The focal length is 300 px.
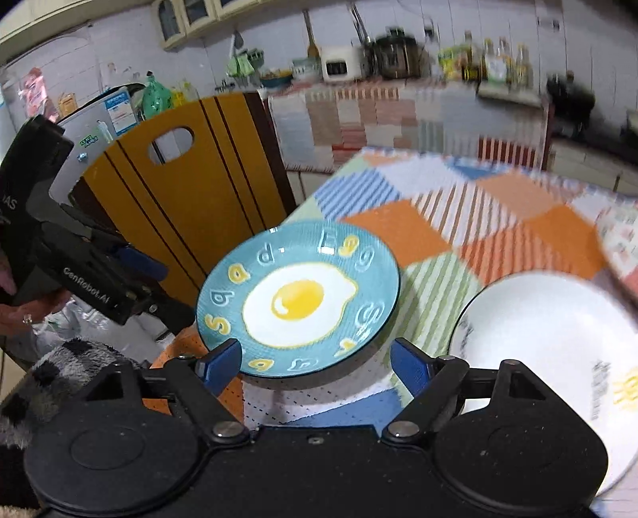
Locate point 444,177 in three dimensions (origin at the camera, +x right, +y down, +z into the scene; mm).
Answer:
(204, -160, 430)

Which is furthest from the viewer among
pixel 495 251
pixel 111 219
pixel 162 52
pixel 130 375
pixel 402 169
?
pixel 162 52

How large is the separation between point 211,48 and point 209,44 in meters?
0.050

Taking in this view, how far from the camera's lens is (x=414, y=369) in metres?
0.109

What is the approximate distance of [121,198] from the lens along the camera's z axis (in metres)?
0.384

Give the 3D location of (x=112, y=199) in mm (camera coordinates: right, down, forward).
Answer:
(-314, -119, 371)

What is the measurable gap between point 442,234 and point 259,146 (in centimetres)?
40.3

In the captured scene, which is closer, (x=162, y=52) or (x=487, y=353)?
(x=487, y=353)

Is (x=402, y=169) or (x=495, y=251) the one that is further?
(x=402, y=169)

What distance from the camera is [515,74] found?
3.026 feet

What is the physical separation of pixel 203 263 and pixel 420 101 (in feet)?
3.397

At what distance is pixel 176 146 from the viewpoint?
200.8 cm

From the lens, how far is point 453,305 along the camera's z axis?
256mm

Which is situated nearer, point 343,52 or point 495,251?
point 495,251

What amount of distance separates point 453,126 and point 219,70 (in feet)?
5.939

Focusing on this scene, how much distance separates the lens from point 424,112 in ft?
3.360

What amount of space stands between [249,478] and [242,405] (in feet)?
0.668

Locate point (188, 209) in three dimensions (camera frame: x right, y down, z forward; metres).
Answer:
(-0.228, -0.120, 0.490)

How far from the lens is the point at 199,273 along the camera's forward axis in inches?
20.77

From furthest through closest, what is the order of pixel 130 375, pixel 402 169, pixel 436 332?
pixel 402 169 > pixel 436 332 > pixel 130 375

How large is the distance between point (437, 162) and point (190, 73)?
229.2 cm

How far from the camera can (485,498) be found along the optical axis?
0.033 meters

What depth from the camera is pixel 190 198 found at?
0.488 m
